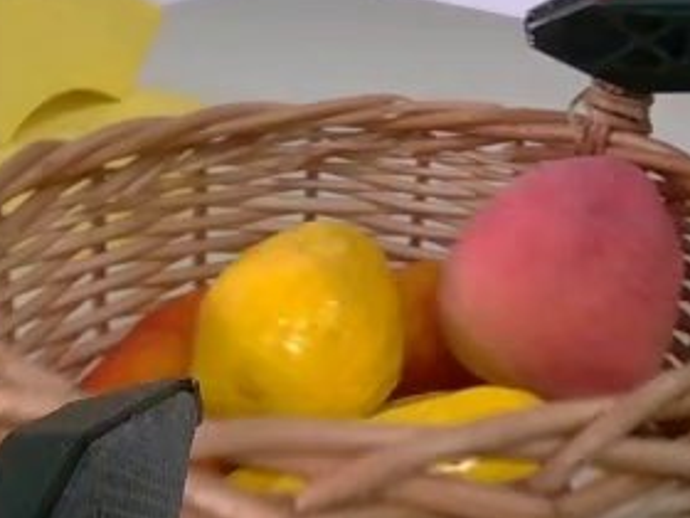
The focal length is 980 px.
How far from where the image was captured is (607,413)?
5.68 inches

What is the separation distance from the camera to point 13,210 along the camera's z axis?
0.881 feet

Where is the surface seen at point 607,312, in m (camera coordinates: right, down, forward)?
(0.062, 0.013, 0.227)

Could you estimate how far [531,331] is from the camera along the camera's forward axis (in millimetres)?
232

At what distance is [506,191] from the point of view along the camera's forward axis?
0.249 m

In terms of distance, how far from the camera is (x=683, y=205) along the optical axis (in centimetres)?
25.4

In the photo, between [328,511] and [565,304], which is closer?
[328,511]

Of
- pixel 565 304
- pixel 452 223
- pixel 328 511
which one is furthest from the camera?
pixel 452 223

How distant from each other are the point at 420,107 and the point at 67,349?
0.425 ft

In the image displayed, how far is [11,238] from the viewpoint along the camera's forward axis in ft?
0.881

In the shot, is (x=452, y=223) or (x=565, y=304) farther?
(x=452, y=223)

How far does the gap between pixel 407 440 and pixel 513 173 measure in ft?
0.606

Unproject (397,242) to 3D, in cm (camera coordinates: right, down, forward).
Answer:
(1.8, -0.5, 32.9)

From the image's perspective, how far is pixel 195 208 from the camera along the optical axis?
0.310 m

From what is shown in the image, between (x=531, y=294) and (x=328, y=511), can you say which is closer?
(x=328, y=511)

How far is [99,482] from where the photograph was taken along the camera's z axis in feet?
0.260

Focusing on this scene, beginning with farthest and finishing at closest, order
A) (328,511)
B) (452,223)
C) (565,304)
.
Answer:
(452,223)
(565,304)
(328,511)

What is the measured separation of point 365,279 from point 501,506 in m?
0.113

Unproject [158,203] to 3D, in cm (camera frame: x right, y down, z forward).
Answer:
(-5.5, -1.6, 30.2)

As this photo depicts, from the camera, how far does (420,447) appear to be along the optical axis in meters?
0.136

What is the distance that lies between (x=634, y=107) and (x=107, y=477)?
21.8cm

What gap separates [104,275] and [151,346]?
45mm
